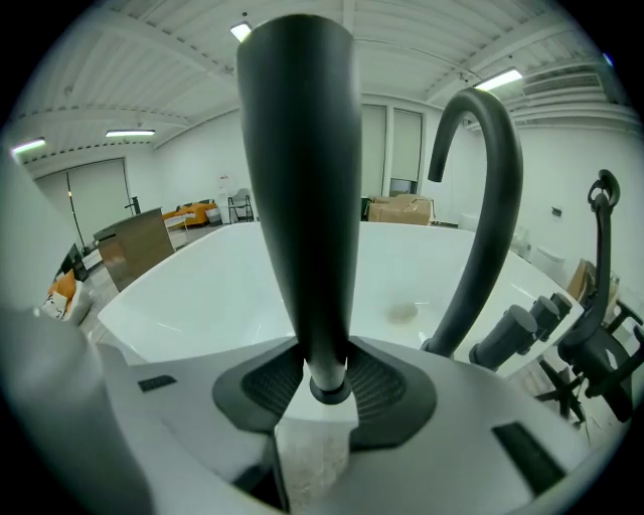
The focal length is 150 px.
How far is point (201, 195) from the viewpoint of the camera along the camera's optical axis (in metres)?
3.229

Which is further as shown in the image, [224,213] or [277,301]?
[224,213]

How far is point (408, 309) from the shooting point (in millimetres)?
752

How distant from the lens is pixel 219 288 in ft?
1.925

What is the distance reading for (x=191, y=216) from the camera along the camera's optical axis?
2.838 metres

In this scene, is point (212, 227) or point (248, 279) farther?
point (212, 227)

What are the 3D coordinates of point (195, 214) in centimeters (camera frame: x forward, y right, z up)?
(281.8, -296.9, 104.0)

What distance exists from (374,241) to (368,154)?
314.4 centimetres

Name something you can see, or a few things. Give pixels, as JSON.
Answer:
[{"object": "spout", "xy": [502, 201]}]

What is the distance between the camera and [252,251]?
2.482 ft

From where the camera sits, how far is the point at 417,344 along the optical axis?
0.622 m

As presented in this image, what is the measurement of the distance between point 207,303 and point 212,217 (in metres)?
3.486

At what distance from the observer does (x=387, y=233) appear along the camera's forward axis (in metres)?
0.696

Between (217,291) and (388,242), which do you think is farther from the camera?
(388,242)

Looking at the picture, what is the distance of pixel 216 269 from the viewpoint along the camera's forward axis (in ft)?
1.944

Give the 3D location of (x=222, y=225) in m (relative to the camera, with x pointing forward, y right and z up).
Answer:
(3.106, -2.356, 0.789)

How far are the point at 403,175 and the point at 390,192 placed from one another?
489mm

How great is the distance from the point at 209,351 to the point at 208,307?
6.86 inches
